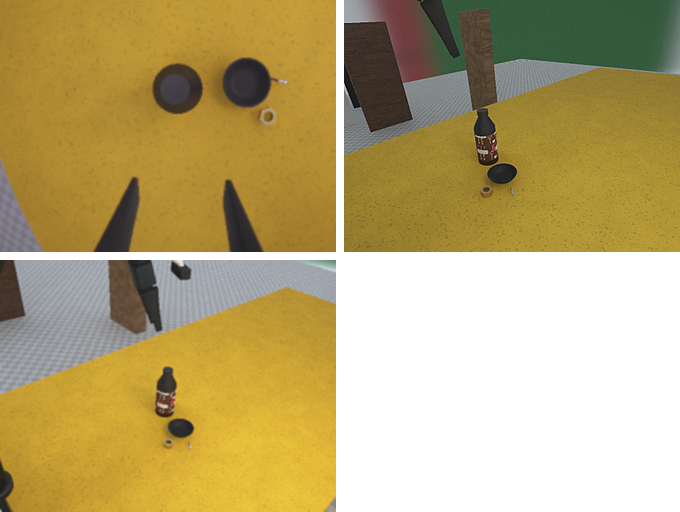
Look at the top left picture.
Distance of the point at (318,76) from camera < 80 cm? yes
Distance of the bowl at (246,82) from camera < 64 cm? yes
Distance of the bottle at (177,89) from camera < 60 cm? yes
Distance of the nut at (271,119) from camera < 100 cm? yes
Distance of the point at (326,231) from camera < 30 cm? no
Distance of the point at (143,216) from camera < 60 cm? yes
